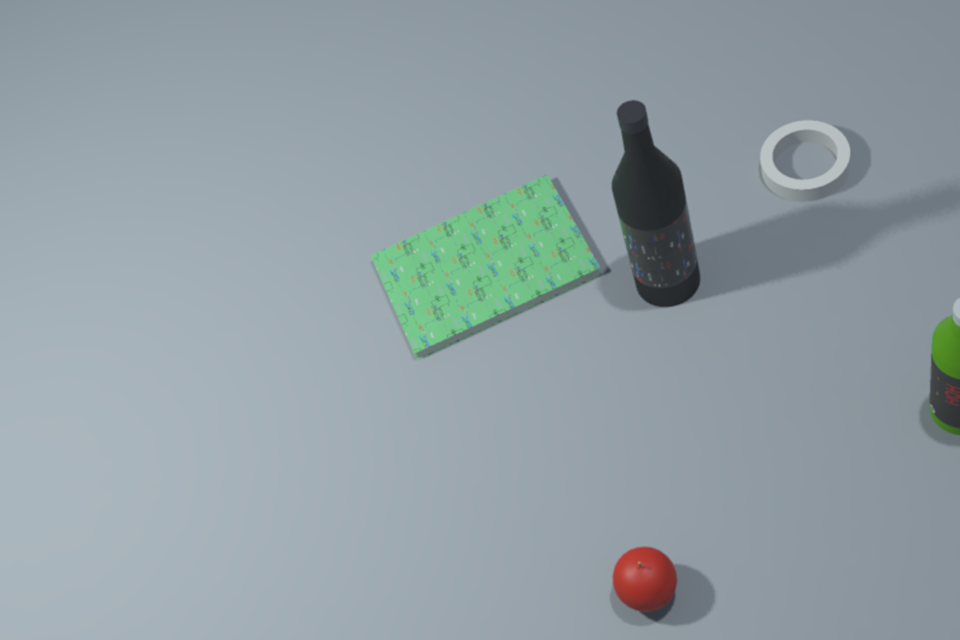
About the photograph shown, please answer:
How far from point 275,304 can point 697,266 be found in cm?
52.6

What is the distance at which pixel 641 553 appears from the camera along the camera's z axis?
1504mm

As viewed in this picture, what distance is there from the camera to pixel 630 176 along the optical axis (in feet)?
5.12

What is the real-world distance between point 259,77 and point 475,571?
2.743ft

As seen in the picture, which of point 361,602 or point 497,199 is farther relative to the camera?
point 497,199

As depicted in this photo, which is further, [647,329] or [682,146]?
[682,146]

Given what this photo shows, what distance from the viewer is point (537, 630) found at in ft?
5.07

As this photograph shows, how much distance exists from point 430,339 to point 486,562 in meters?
0.29

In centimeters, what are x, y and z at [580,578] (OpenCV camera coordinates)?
(10.5, 27.1, 156.7)

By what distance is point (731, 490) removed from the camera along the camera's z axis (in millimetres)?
1583

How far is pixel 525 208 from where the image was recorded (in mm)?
1834

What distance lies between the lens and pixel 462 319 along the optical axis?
1.76 m

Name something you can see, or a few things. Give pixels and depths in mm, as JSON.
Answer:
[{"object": "bottle", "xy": [653, 214], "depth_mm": 1582}]

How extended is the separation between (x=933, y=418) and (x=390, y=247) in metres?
0.68

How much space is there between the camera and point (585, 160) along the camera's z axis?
1874mm

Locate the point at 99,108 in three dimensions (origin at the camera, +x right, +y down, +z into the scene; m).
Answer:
(-0.541, -0.300, 2.127)

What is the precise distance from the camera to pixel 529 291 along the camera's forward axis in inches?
69.47
